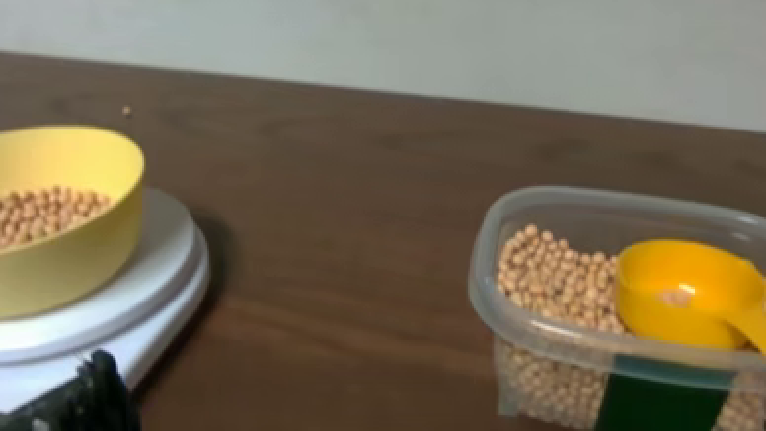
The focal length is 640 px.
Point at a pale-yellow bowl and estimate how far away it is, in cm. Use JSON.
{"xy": [14, 281], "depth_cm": 27.0}
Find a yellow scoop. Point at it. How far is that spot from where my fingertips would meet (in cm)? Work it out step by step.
Where the fingertips would meet: at (435, 422), depth ~ 9.5 cm
Yellow scoop: at (689, 287), depth ~ 29.8 cm
Ahead = object depth - fingertip depth = 29.8 - 9.5 = 20.3 cm
Right of the fingertips ~ 11.8 cm
Down from the fingertips ~ 1.2 cm
Distance = sqrt(ahead**2 + right**2 + down**2) = sqrt(20.3**2 + 11.8**2 + 1.2**2) = 23.5 cm
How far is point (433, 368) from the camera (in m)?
0.329
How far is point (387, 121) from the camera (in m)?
0.583
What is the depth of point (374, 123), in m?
0.578
